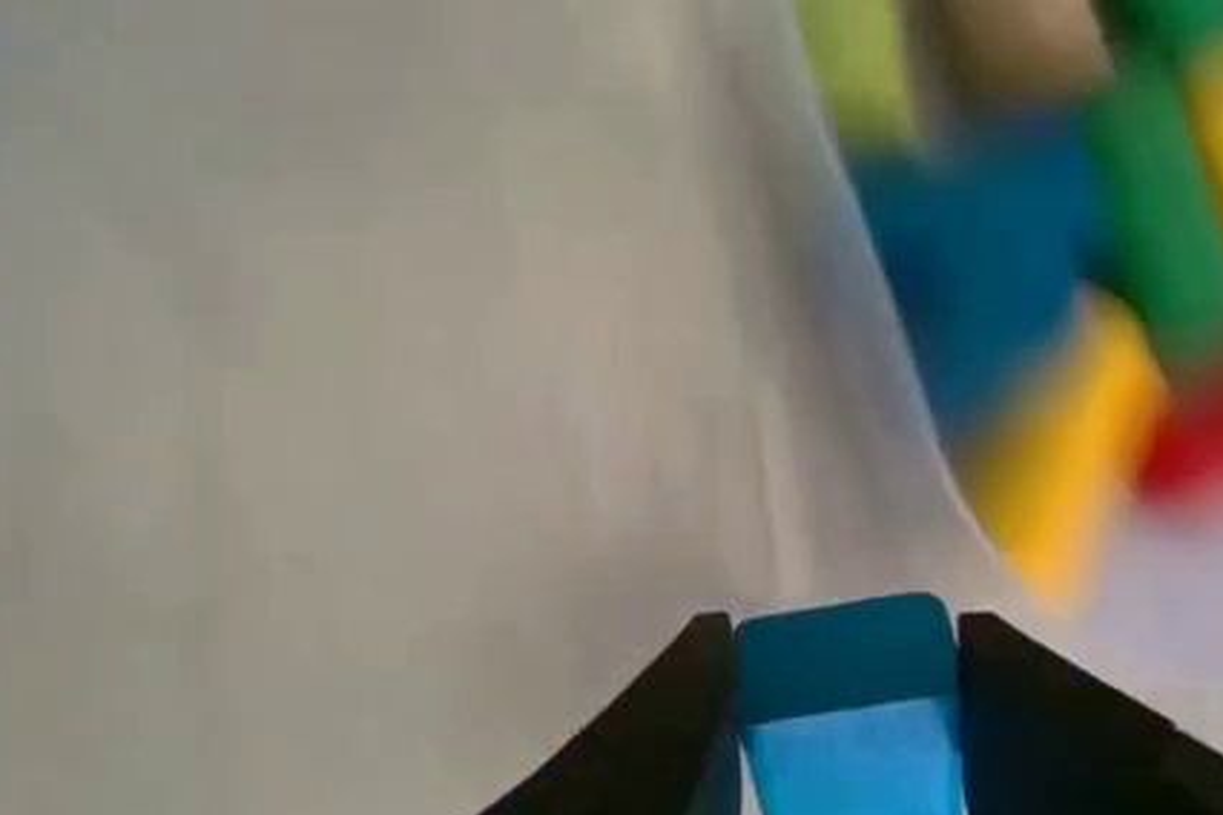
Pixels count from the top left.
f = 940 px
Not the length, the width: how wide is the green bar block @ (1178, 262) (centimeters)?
About 2.6 centimeters across.
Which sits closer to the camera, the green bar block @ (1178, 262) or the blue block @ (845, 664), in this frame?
the blue block
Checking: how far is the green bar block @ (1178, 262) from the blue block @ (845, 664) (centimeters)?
That's roughly 15.8 centimeters.
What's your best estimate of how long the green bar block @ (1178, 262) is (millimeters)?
69 millimeters or so.
